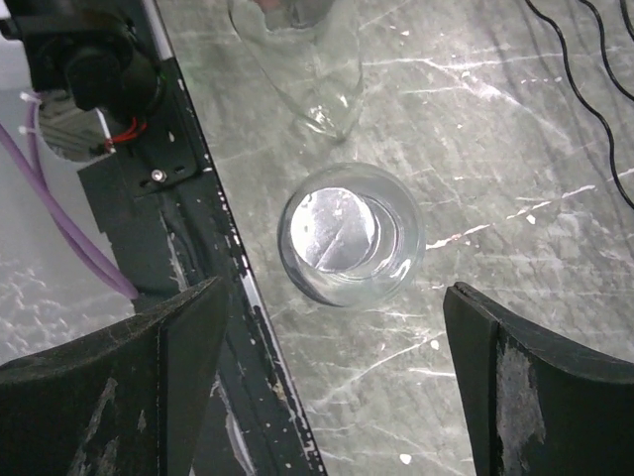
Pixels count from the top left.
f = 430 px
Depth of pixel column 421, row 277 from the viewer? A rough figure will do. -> 0.38 m
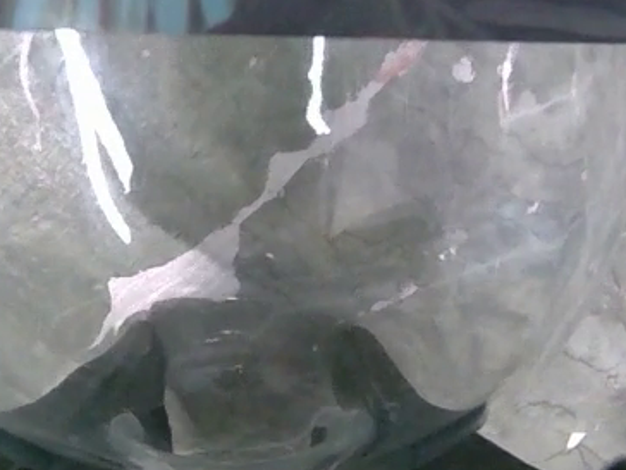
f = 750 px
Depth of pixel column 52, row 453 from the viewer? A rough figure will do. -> 0.08 m
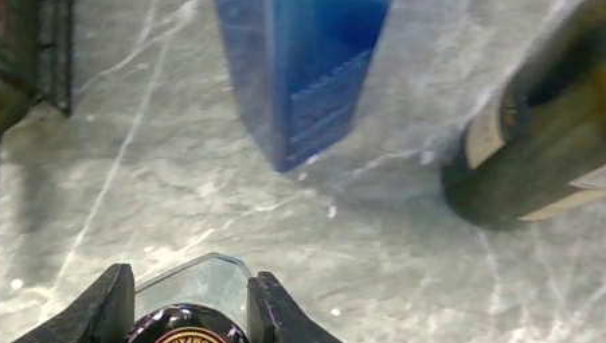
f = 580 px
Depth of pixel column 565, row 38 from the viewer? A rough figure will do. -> 0.25 m
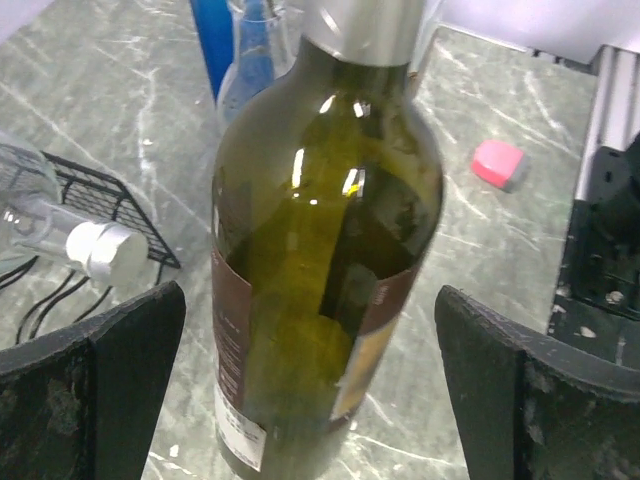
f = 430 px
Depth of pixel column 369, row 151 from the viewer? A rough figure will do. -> 0.11 m
